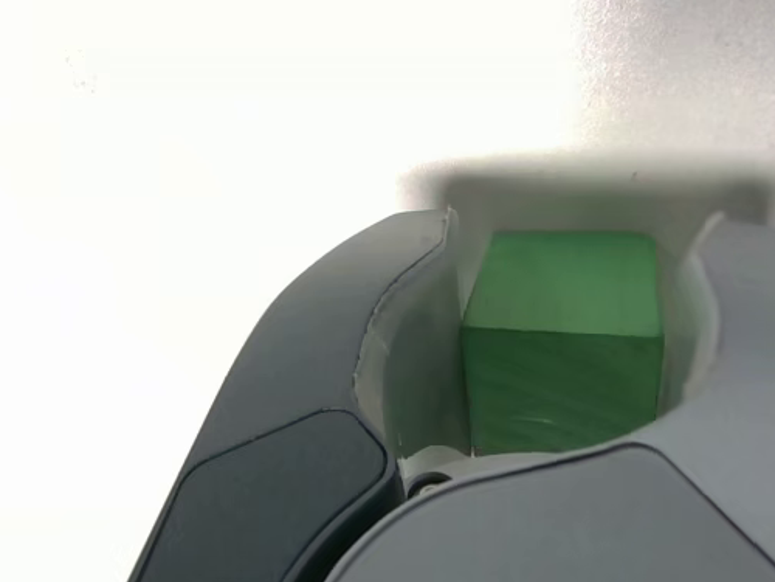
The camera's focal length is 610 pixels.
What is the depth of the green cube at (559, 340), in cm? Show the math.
True size ≈ 3.7 cm
Edge pixels: (462, 345), (661, 335)
Apparent size = √((661 - 462)² + (345 - 335)²) = 199 px
Depth = focal length · true size / apparent size = 610 · 3.7 / 199 = 11.3 cm
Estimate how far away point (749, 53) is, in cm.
11.9
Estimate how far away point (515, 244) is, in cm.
14.2
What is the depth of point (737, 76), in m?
0.122
